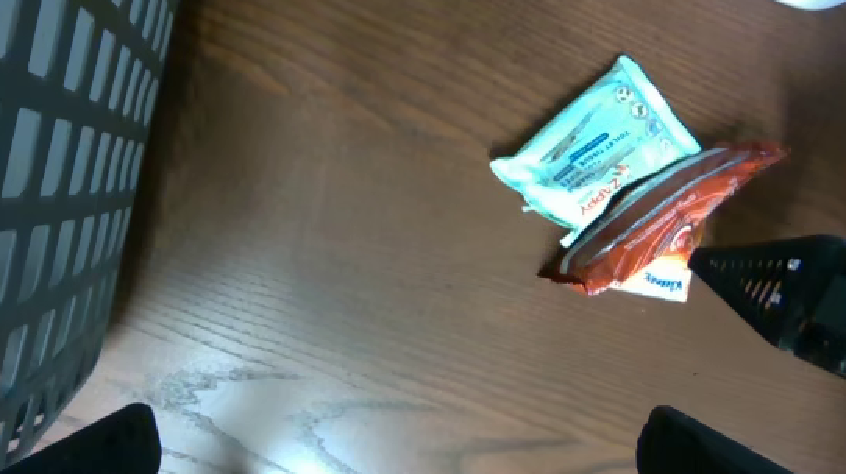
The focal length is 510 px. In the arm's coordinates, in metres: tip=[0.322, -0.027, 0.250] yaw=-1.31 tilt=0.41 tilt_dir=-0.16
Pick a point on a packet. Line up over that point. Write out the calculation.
Packet: at (615, 136)
Where the gripper would land: (327, 272)
Error right in the image ≈ 0.189 m
Error up in the image ≈ 0.095 m
Image right, in the arm's axes = (cos(yaw), sin(yaw)) = (cos(-1.31), sin(-1.31)) = (0.258, -0.966)
Image up, in the arm's axes = (-sin(yaw), cos(yaw)) = (0.966, 0.258)
Move = error right × image right + error up × image up = 0.189 × (0.258, -0.966) + 0.095 × (0.966, 0.258) = (0.141, -0.158) m
Goal = tip + move = (0.322, -0.027) + (0.141, -0.158) = (0.463, -0.185) m
Length of the move = √(0.141² + (-0.158)²) = 0.212 m
Lined up to begin with (within 0.02 m)? 0.212 ≥ 0.02, so no
